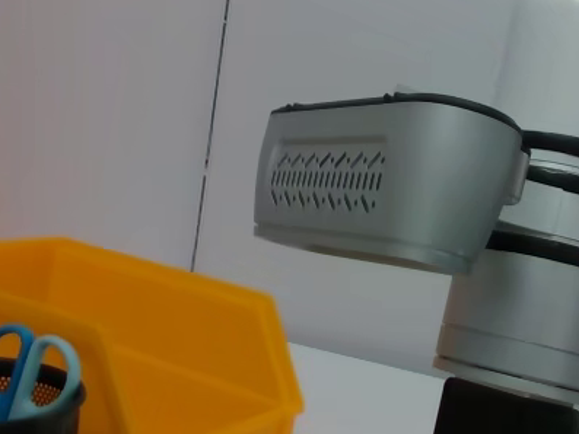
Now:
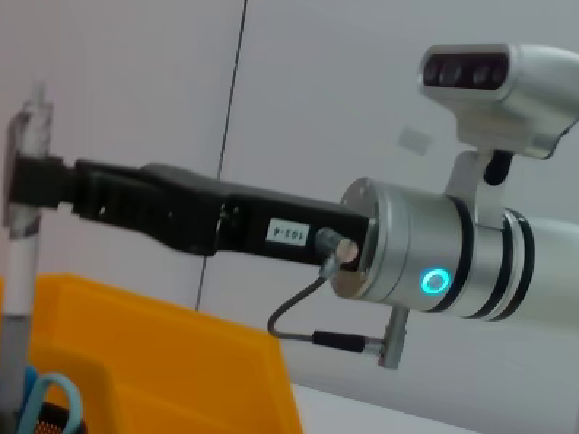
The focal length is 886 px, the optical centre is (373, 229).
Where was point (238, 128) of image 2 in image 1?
[228, 88]
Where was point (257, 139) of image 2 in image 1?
[248, 98]
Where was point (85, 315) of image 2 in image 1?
[80, 278]
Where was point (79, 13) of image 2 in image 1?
out of view
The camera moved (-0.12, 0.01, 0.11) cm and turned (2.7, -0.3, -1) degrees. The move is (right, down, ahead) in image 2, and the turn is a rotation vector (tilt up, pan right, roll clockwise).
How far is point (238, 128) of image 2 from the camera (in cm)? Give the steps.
In image 1: (228, 88)
Lens distortion: small
Corrected for the turn = (228, 88) rotated by (-2.7, 0.3, 1) degrees = (236, 128)
Disparity in x = 236 - 238 = -2 px, too small to triangulate
Depth ≈ 87.7 cm
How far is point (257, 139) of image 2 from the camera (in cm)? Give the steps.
In image 1: (248, 98)
Lens distortion: small
Corrected for the turn = (248, 98) rotated by (-2.7, 0.3, 1) degrees = (255, 138)
Disparity in x = 255 - 257 = -2 px, too small to triangulate
Depth ≈ 87.6 cm
